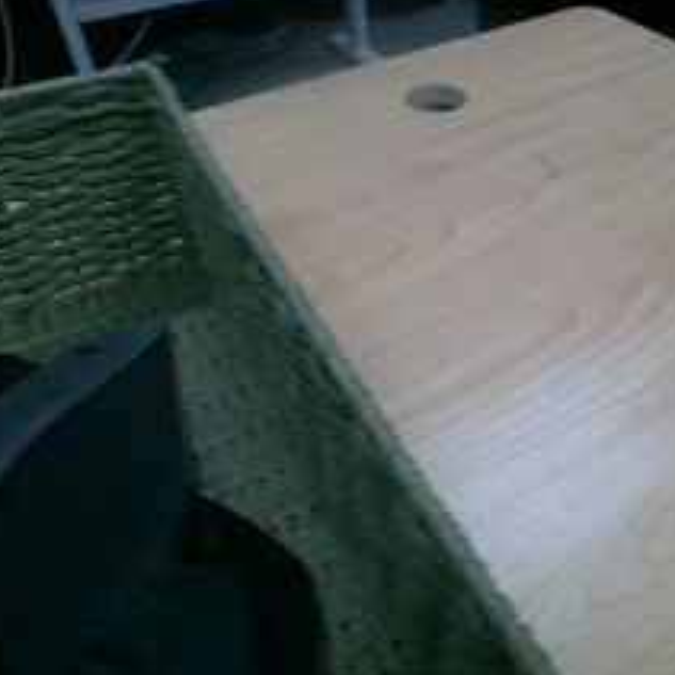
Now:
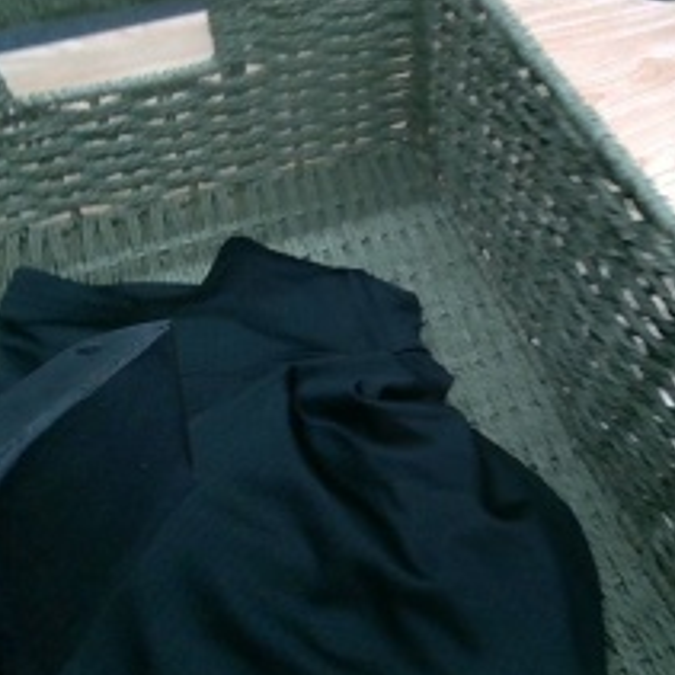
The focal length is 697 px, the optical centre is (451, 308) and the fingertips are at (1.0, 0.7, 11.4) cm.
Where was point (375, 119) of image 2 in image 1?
[149, 239]
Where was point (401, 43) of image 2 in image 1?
[156, 170]
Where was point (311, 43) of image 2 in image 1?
[67, 178]
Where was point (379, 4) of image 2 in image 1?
[125, 140]
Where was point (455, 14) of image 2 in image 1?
[176, 145]
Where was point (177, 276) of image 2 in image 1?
out of view
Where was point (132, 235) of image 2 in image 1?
out of view
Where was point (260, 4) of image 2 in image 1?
[8, 150]
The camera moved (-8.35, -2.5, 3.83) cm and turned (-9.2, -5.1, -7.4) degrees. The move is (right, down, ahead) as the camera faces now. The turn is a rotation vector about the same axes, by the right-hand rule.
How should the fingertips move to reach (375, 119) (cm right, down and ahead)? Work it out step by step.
Match in image 1: (149, 239)
Lens distortion: small
With the camera's turn undone = (149, 239) rotated by (9.2, 5.1, 7.4) degrees = (230, 93)
Parallax in x = 230 − 375 = -145 px
Pixels from centre = 230 − 451 = -221 px
Depth = (focal length × move right − pixels from centre × move ahead) / parallax = (697 × (-8.35) − (-221) × 3.83) / (-145) = (-5819.95 − (-846.43)) / (-145) = -4973.52 / (-145) = 34.3 cm
Right of the camera = (x − centre x) × depth / focal length = (375 − 451) × 34.3 / 697 = -3.7 cm
Down from the camera = (y − centre y) × depth / focal length = (119 − 308) × 34.3 / 697 = -9.3 cm
Offset = (right, down, depth) − fingertips = (-3.7, -9.3, 34.3) − (1.0, 0.7, 11.4) = (-4.7, -10.0, 22.9) cm
If I closed now, would that point be between the fingertips? no
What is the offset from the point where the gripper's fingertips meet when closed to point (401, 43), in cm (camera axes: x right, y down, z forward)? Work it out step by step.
Match in image 1: (156, 170)
Lens distortion: small
With the camera's turn undone = (156, 170) rotated by (9.2, 5.1, 7.4) degrees = (242, 21)
Parallax in x = 242 − 401 = -159 px
Pixels from centre = 242 − 451 = -209 px
Depth = (focal length × move right − pixels from centre × move ahead) / parallax = (697 × (-8.35) − (-209) × 3.83) / (-159) = (-5819.95 − (-800.47)) / (-159) = -5019.48 / (-159) = 31.6 cm
Right of the camera = (x − centre x) × depth / focal length = (401 − 451) × 31.6 / 697 = -2.3 cm
Down from the camera = (y − centre y) × depth / focal length = (43 − 308) × 31.6 / 697 = -12.0 cm
Offset = (right, down, depth) − fingertips = (-2.3, -12.0, 31.6) − (1.0, 0.7, 11.4) = (-3.3, -12.7, 20.2) cm
If I closed now, would that point be between the fingertips? no
